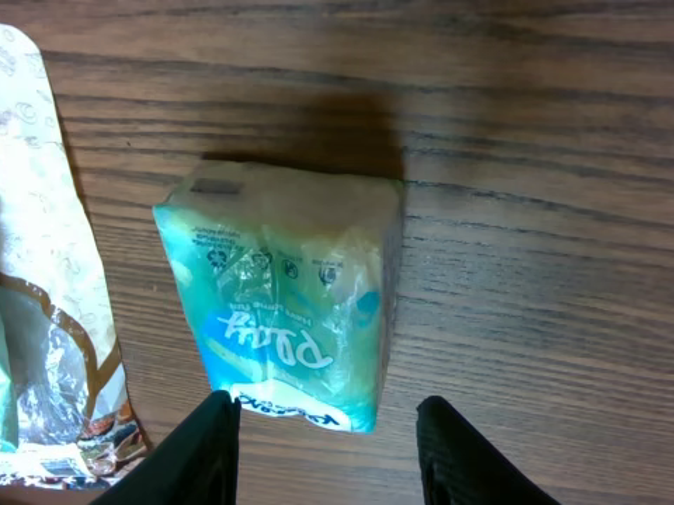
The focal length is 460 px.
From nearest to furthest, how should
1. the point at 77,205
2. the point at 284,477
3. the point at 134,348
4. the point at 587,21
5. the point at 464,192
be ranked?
the point at 587,21 < the point at 464,192 < the point at 77,205 < the point at 134,348 < the point at 284,477

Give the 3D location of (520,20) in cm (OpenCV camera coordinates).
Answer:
(3.3, -4.2, 8.2)

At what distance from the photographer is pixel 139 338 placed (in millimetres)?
175

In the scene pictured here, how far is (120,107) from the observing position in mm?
111

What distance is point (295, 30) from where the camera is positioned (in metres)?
0.091

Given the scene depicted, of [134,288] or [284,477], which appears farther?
[284,477]

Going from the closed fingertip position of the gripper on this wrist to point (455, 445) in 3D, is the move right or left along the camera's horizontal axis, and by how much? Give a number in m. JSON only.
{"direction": "right", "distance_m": 0.018}

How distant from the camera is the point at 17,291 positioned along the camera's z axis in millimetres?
153

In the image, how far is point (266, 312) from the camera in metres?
0.106

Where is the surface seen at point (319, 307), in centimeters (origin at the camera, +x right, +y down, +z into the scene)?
(-0.4, 1.2, 10.0)

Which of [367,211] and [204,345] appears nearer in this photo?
[367,211]

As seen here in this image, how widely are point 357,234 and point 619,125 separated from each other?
0.186ft

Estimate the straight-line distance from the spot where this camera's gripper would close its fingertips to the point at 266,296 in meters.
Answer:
0.030

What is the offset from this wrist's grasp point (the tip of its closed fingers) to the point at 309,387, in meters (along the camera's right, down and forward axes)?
(-0.007, 0.001, 0.024)

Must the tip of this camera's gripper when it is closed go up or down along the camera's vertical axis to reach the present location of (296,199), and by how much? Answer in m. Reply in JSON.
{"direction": "up", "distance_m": 0.046}

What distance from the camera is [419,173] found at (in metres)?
0.106

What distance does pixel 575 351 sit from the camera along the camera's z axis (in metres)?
0.131

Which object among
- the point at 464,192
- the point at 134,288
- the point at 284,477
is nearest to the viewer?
the point at 464,192

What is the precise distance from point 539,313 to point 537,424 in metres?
0.055

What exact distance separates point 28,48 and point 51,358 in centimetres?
11.3

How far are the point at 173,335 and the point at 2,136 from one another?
0.275 ft

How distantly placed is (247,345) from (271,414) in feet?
0.103

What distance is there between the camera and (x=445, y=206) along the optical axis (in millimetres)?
110

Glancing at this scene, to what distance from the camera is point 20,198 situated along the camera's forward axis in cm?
13.0

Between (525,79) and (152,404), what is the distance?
20.0 centimetres

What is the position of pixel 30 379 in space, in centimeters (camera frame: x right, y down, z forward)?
(-11.7, 4.8, 17.2)

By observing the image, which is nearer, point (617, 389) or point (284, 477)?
point (617, 389)
